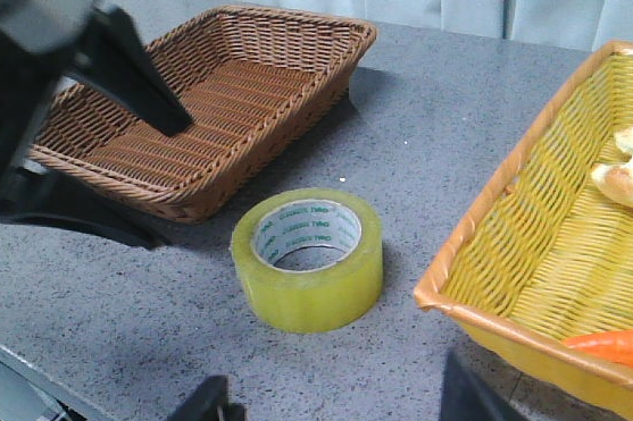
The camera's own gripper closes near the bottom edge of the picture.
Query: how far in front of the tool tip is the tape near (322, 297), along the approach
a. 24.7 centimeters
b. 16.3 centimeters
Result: a
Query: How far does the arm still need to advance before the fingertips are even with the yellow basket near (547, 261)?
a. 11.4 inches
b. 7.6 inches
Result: a
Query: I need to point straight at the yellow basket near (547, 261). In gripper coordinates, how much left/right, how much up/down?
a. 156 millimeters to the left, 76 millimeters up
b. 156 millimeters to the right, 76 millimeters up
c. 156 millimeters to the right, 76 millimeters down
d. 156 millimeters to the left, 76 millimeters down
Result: c
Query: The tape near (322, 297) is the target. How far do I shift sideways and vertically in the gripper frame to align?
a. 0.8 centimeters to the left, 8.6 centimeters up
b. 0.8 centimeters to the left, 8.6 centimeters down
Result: b
